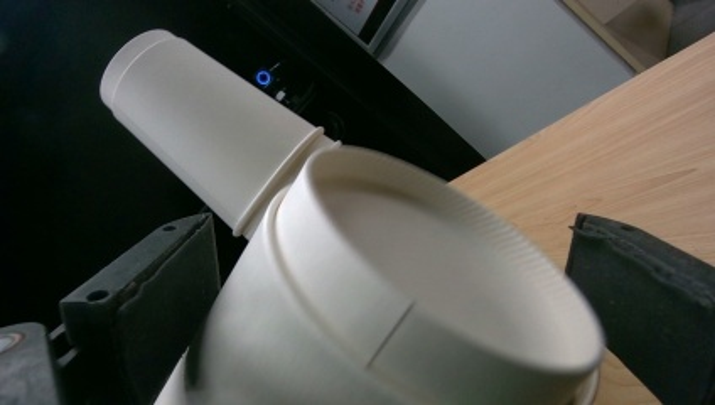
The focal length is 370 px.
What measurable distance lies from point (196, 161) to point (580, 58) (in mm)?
1616

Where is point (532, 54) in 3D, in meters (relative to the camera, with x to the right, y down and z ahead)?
(0.709, -0.596, 1.475)

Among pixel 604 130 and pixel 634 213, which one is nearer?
pixel 634 213

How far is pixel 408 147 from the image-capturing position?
1.706 meters

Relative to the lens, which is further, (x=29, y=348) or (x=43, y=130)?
(x=43, y=130)

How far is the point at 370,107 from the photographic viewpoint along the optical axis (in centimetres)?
166.0

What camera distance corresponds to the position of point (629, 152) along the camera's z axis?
1.119 ft

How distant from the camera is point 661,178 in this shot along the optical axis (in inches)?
11.46

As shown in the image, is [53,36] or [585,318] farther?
[53,36]

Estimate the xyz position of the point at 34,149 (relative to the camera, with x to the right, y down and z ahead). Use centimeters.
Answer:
(-102.6, -16.8, 115.8)

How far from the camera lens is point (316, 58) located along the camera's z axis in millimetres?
1637

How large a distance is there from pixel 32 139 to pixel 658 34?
2.293 metres

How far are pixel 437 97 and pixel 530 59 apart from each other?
463mm

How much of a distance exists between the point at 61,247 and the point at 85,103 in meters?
0.480

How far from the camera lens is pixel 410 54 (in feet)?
5.711

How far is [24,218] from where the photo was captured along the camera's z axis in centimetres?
113.1

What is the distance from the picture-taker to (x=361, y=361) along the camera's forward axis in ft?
0.210

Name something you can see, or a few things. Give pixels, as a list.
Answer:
- cup (397, 287)
